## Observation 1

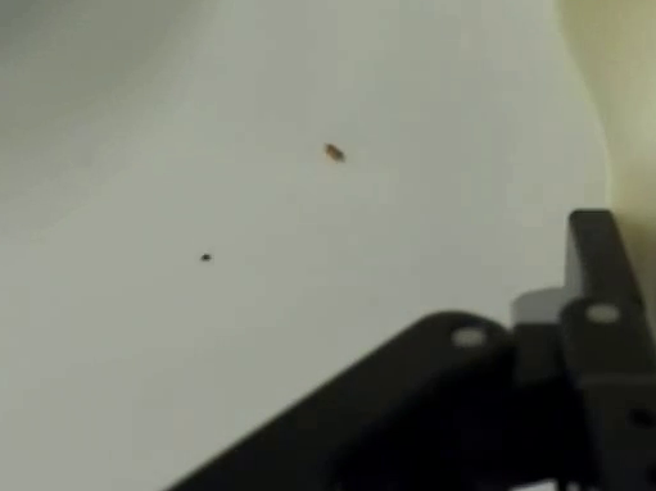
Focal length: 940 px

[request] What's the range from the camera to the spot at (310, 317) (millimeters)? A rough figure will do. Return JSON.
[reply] {"answer_mm": 228}
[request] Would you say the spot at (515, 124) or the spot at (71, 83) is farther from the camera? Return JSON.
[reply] {"answer": "spot at (71, 83)"}
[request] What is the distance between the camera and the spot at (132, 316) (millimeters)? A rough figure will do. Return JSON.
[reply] {"answer_mm": 247}
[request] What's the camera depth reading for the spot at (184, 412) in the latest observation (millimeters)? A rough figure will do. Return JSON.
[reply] {"answer_mm": 245}
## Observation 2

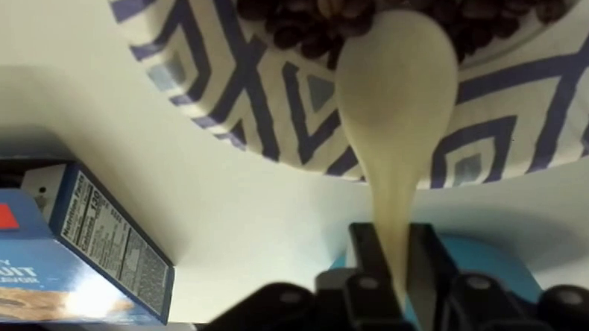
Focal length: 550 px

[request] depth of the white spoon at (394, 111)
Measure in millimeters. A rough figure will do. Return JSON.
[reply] {"answer_mm": 164}
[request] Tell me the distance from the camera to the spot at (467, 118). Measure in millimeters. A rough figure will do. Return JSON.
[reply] {"answer_mm": 174}
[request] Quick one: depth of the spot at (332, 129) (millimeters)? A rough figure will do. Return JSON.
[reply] {"answer_mm": 178}
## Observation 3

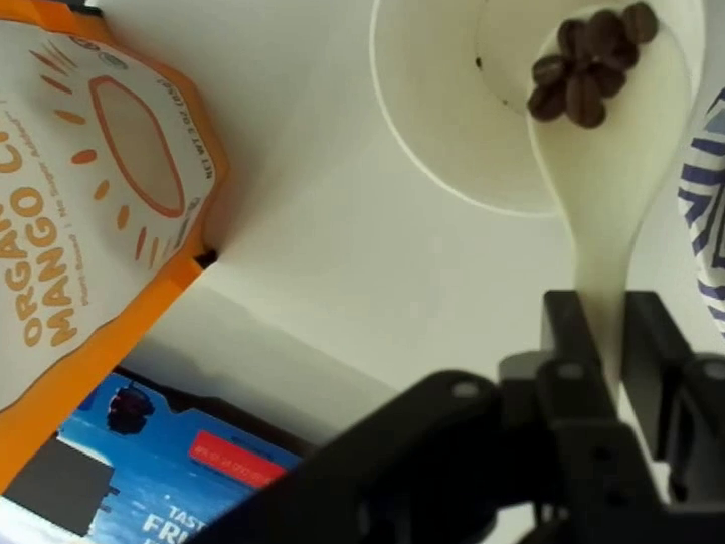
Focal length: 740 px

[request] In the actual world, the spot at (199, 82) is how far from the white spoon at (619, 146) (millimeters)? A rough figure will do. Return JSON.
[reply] {"answer_mm": 224}
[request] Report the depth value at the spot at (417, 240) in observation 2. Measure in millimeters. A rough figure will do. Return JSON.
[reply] {"answer_mm": 156}
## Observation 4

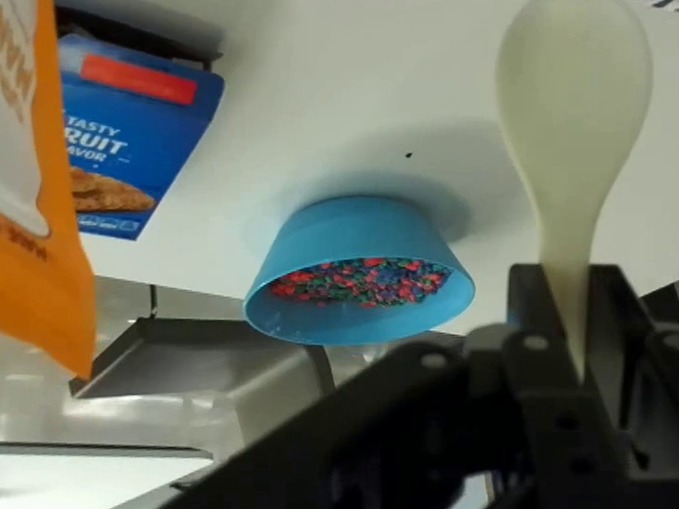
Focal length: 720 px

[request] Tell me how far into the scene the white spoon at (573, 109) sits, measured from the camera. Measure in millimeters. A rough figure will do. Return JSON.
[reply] {"answer_mm": 165}
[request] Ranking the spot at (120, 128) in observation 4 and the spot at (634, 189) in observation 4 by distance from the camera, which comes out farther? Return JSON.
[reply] {"answer": "spot at (634, 189) in observation 4"}
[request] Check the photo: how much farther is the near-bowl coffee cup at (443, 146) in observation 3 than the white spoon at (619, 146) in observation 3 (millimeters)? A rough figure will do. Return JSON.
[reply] {"answer_mm": 48}
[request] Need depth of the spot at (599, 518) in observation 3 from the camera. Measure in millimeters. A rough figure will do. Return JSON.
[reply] {"answer_mm": 82}
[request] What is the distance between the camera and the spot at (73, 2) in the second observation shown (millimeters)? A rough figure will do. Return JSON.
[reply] {"answer_mm": 171}
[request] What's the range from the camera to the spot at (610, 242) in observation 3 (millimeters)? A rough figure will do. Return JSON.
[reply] {"answer_mm": 162}
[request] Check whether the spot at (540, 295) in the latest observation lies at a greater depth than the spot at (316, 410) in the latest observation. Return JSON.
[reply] {"answer": true}
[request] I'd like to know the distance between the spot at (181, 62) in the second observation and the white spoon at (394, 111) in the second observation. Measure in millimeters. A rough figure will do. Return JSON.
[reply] {"answer_mm": 64}
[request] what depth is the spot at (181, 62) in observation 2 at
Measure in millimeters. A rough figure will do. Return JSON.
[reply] {"answer_mm": 138}
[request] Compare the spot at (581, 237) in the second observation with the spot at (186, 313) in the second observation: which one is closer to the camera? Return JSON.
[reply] {"answer": "spot at (581, 237) in the second observation"}
